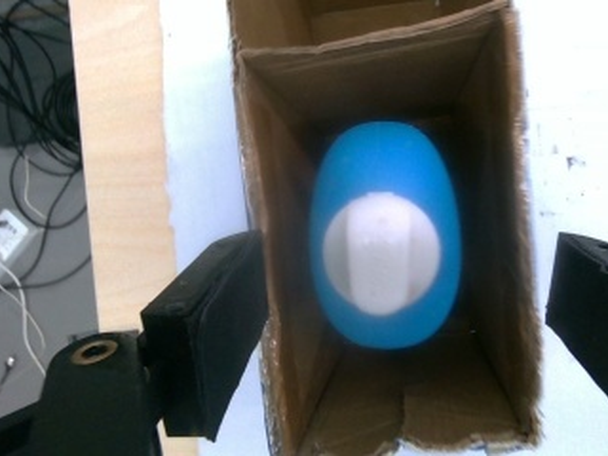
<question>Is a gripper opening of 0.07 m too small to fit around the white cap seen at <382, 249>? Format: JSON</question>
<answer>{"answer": false}</answer>
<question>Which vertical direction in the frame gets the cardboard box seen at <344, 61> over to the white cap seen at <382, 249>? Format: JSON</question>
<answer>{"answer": "down"}</answer>
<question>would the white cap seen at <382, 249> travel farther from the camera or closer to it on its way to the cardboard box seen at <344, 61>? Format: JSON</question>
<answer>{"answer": "farther"}</answer>
